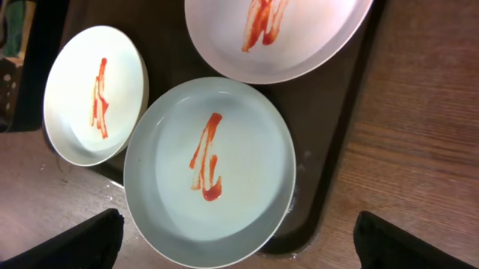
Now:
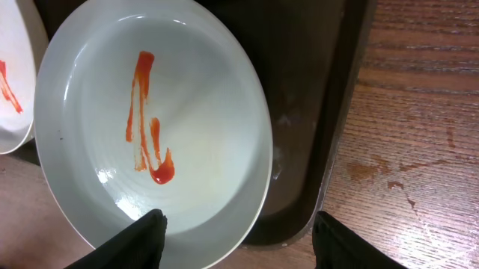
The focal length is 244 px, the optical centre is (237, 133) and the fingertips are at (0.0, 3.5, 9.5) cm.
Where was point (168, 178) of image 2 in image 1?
[214, 197]
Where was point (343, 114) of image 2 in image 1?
[338, 167]
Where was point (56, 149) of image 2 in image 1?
[134, 166]
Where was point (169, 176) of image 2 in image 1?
[216, 196]
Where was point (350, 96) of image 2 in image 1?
[342, 156]
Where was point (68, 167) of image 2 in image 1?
[139, 180]
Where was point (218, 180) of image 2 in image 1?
[252, 202]
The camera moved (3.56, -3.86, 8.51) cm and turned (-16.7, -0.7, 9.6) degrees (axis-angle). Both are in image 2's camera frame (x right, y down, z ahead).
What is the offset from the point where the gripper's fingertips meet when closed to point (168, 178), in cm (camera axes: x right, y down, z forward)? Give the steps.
In image 1: (214, 197)
Lens distortion: small
Corrected for the turn = (214, 197) rotated by (16.7, 0.7, -9.6) degrees = (223, 127)
Disparity in x = 223 - 168 = 55 px
Pixels from centre = 223 - 237 = -14 px
Depth = (focal length * move right - pixels from centre * move ahead) / disparity = (244 * 3.56 - (-14) * 8.51) / 55 = (868.64 - (-119.14)) / 55 = 987.78 / 55 = 18.0 cm
Right of the camera = (x - centre x) * depth / focal length = (168 - 237) * 18.0 / 244 = -5.1 cm
Down from the camera = (y - centre y) * depth / focal length = (178 - 133) * 18.0 / 244 = 3.3 cm
From the fingertips = (right, down, depth) - fingertips = (-5.1, 3.3, 18.0) - (0.0, 3.5, 9.5) = (-5.1, -0.2, 8.5) cm
Is that point where the fingertips would close? no
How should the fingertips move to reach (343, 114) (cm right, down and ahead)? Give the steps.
In image 1: (338, 167)
Lens distortion: small
Corrected for the turn = (338, 167) rotated by (16.7, 0.7, -9.6) degrees = (341, 78)
Disparity in y = 78 - 114 = -36 px
Pixels from centre = 78 - 133 = -55 px
Depth = (focal length * move down - pixels from centre * move ahead) / disparity = (244 * (-3.86) - (-55) * 8.51) / (-36) = (-941.84 - (-468.05)) / (-36) = -473.79 / (-36) = 13.2 cm
Right of the camera = (x - centre x) * depth / focal length = (343 - 237) * 13.2 / 244 = 5.7 cm
Down from the camera = (y - centre y) * depth / focal length = (114 - 133) * 13.2 / 244 = -1.0 cm
From the fingertips = (right, down, depth) - fingertips = (5.7, -1.0, 13.2) - (0.0, 3.5, 9.5) = (5.7, -4.5, 3.7) cm
Is that point where the fingertips would close? no
